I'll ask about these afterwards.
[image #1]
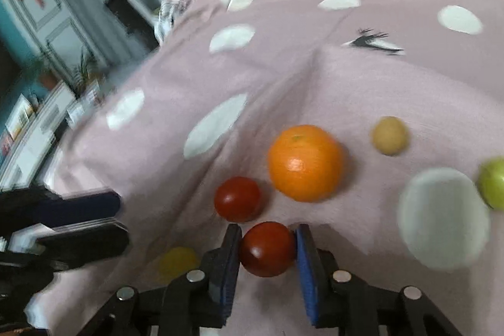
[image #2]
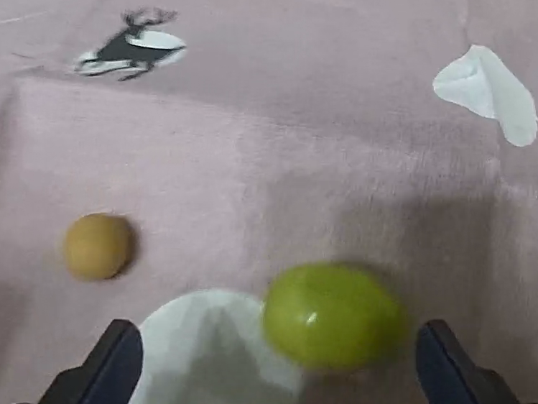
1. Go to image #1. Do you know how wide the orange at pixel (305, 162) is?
~4.6 centimeters
